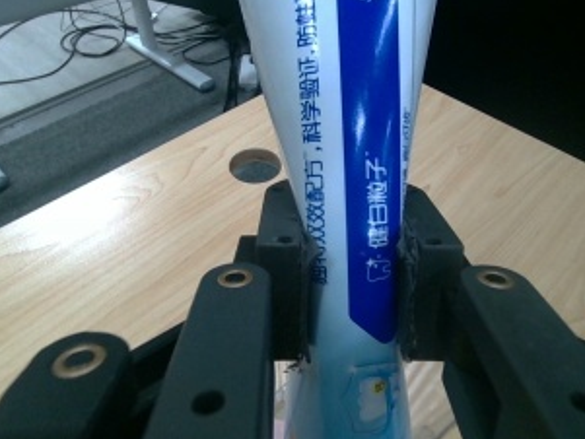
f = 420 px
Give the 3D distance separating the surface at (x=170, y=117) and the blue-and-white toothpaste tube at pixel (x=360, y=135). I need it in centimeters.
144.6 centimeters
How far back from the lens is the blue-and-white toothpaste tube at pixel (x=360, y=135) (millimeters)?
80 millimeters
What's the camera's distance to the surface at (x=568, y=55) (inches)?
19.5 inches
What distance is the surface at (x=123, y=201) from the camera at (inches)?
14.4 inches
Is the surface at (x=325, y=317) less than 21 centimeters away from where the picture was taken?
yes
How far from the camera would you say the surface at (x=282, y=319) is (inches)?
3.3 inches
